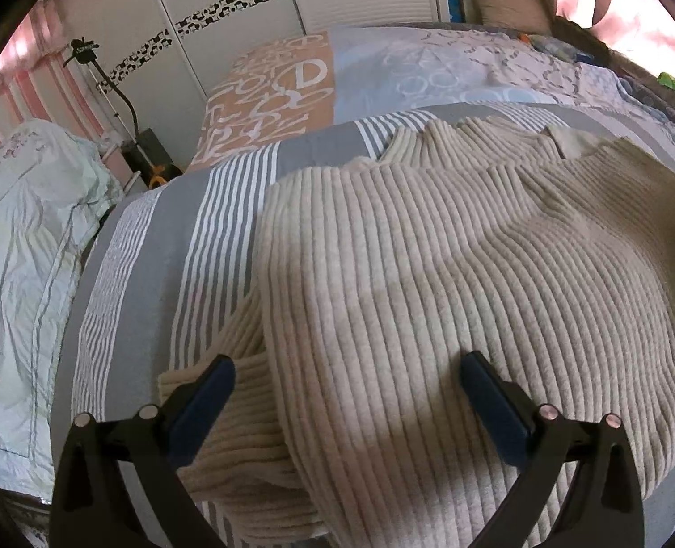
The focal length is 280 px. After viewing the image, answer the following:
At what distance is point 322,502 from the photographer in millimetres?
79

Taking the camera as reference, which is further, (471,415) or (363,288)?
(363,288)

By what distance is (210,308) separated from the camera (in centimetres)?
18.4

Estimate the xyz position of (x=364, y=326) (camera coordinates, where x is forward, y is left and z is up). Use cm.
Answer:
(11.1, -1.1, -2.2)

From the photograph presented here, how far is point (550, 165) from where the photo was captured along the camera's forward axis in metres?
0.164

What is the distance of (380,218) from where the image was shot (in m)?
0.142

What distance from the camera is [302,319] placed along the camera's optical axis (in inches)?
4.53

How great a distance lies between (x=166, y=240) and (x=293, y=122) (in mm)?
626

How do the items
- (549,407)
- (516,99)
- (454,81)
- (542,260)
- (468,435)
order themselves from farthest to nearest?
(454,81) > (516,99) > (542,260) > (468,435) > (549,407)

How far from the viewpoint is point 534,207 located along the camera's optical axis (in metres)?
0.145

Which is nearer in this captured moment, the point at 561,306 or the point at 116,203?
the point at 561,306

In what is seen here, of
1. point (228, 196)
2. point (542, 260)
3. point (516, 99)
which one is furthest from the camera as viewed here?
point (516, 99)

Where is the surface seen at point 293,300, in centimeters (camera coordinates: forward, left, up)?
(12.1, 2.0, -1.2)

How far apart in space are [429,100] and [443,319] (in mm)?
679

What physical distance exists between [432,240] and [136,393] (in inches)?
9.28

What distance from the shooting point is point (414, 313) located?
0.366ft

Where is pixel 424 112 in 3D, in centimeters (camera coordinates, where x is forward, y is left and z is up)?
(26.8, -10.0, 18.8)

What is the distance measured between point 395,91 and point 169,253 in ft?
2.332

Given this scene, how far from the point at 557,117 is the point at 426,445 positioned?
1.272ft

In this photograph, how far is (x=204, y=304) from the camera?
0.612 ft

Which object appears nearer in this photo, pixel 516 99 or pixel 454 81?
pixel 516 99

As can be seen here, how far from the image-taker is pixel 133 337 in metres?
0.186

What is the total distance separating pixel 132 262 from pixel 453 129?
0.355m
